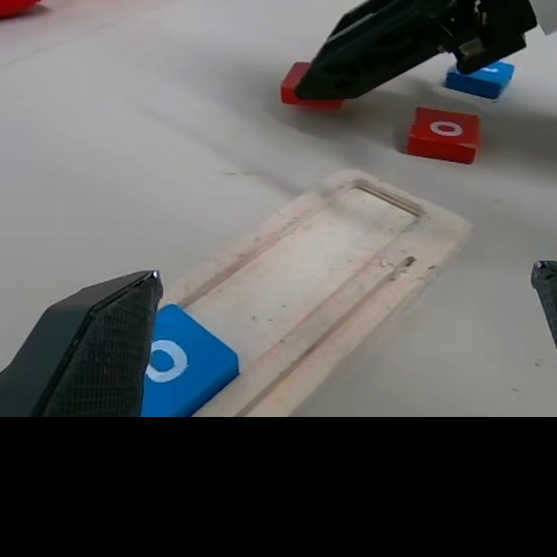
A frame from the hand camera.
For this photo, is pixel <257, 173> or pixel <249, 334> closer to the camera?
Pixel <249, 334>.
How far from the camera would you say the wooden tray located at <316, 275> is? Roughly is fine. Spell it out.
Eighteen centimetres.
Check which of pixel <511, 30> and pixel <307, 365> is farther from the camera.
Pixel <511, 30>.
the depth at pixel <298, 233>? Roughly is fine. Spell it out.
Twenty centimetres.
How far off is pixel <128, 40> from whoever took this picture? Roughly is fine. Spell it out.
Thirty-five centimetres.
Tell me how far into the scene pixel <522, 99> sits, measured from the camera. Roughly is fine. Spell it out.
Twenty-nine centimetres.
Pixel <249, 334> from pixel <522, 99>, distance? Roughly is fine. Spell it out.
Twenty-one centimetres.
